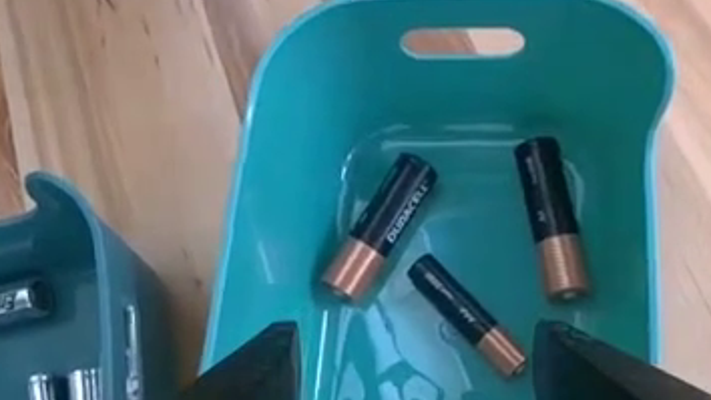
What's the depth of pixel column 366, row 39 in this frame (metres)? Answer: Pixel column 366, row 39 sits about 0.182 m away.
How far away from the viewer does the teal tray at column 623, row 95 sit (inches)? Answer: That's 6.8 in.
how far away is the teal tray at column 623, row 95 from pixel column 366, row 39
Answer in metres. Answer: Around 0.070 m.
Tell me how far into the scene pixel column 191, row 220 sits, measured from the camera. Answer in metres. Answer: About 0.230 m from the camera.
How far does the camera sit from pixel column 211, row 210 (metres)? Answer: The depth is 0.230 m.
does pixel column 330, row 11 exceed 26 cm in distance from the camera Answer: No.
